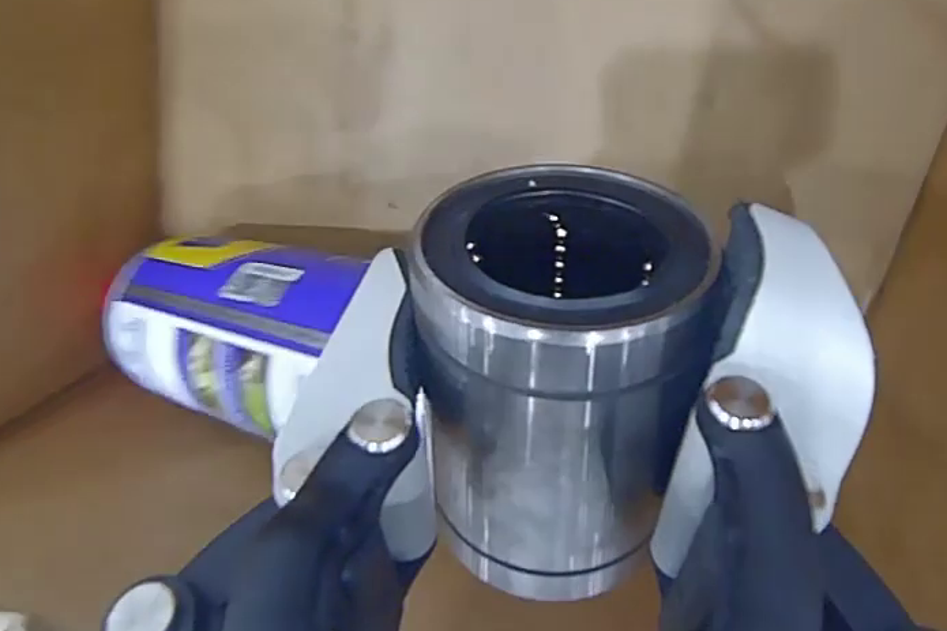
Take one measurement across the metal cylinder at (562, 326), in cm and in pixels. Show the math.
Physical size ≈ 8.2 cm
Endpoints: (562, 166), (562, 598)
Size in the image = 598 - 166 = 432 px
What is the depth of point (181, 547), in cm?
20.1
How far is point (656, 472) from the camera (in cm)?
11.0
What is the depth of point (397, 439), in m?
0.082
